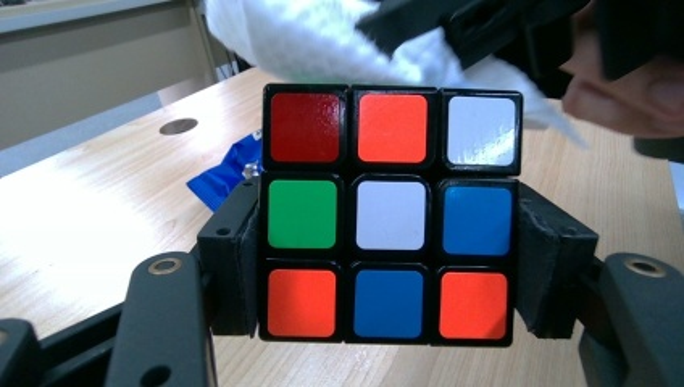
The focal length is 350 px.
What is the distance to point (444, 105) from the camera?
0.261 feet

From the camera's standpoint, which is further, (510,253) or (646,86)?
(646,86)

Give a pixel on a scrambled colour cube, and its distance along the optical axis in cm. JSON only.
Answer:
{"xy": [391, 213], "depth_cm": 8.0}

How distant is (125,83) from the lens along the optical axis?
1.498m

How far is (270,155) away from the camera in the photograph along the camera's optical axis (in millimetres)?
81

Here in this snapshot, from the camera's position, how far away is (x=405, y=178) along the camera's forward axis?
0.264 ft

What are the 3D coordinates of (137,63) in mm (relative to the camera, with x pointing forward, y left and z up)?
(1520, 890, 568)

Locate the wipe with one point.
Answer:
(307, 37)

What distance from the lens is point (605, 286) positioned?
6.4 cm

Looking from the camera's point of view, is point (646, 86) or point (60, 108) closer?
point (646, 86)

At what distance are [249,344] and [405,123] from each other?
0.560 ft

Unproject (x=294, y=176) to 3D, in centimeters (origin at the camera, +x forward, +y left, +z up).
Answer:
(8.1, 1.1, 0.4)

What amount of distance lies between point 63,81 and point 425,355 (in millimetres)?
1640

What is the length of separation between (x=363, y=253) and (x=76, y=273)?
0.882 feet

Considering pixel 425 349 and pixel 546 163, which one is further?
pixel 546 163

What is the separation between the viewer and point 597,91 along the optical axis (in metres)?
0.138

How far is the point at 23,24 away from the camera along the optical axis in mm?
1160

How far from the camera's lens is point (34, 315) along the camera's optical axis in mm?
227

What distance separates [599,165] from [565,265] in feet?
1.030
